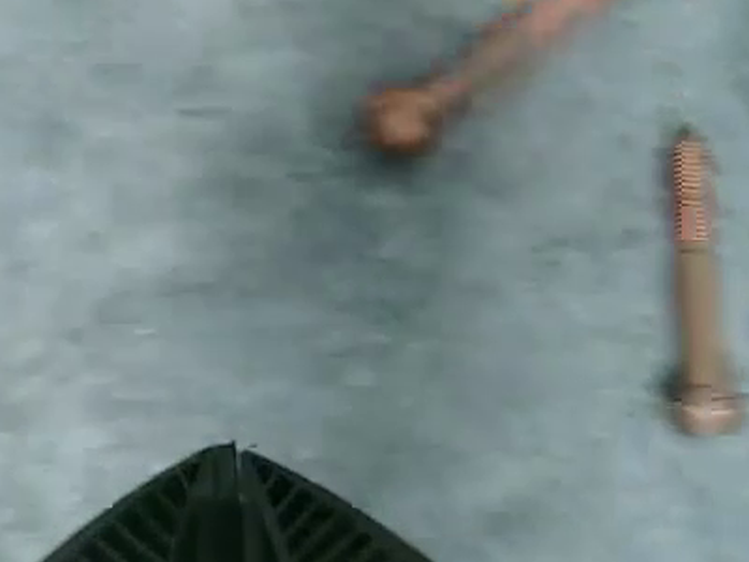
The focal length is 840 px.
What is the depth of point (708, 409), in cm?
21.5
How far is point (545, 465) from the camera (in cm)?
21.8
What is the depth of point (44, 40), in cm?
20.7
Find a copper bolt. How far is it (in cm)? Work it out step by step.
Position in the image: (706, 403)
Endpoints: (706, 148), (708, 433)
Size in the image = √((708 − 706)² + (433 − 148)²) = 285 px
Physical size ≈ 7.3 cm
Distance = focal length × physical size / size in the image = 840 × 7.3 / 285 = 21.5 cm
